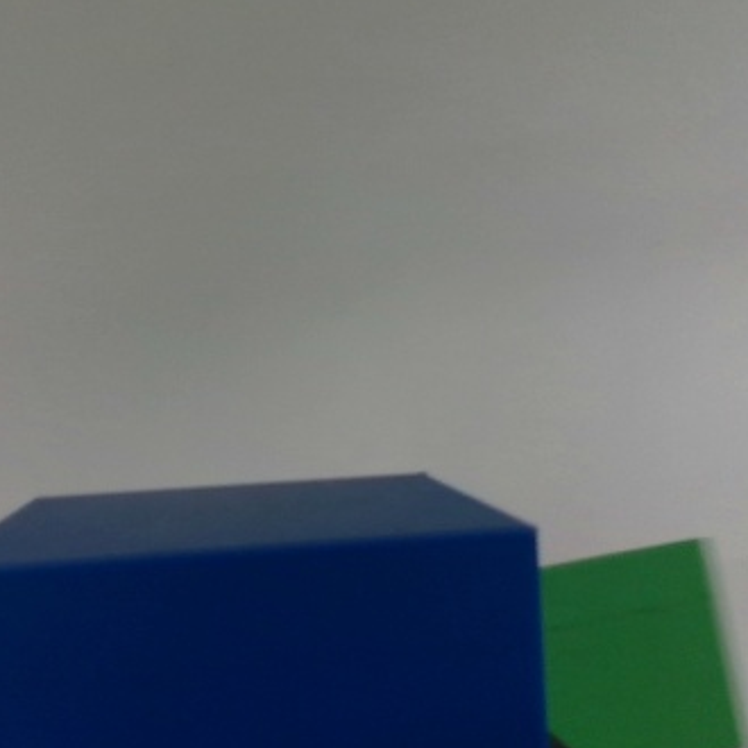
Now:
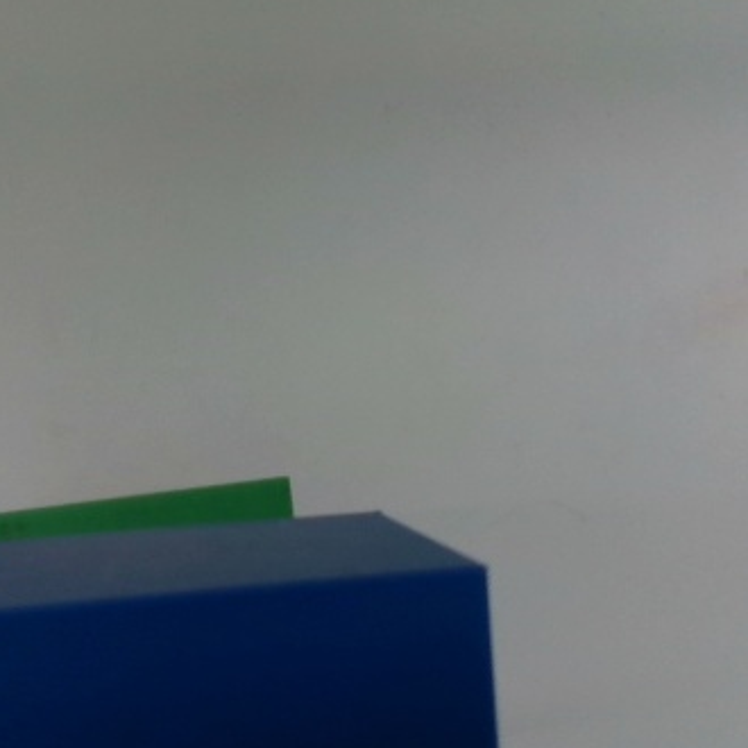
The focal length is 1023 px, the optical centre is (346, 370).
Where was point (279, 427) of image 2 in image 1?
[612, 524]
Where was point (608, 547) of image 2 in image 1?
out of view
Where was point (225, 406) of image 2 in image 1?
[568, 510]
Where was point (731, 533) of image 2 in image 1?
out of view
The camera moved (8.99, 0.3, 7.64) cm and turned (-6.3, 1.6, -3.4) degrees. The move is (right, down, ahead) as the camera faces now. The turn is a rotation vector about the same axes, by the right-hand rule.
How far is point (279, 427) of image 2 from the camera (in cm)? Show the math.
In image 1: (612, 524)
Lens distortion: small
Without the rotation = (612, 524) rotated by (6.3, -1.6, 3.4) degrees = (573, 424)
Parallax in x = 573 − 279 = 294 px
Pixels from centre = 573 − 346 = 227 px
Depth = (focal length × move right − pixels from centre × move ahead) ÷ parallax = (1023 × 8.99 − 227 × 7.64) ÷ 294 = (9196.77 − 1734.28) ÷ 294 = 7462.49 ÷ 294 = 25.4 cm
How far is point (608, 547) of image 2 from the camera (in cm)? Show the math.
In image 1: out of view, so can't triangulate
Estimated depth ≈ 25.8 cm
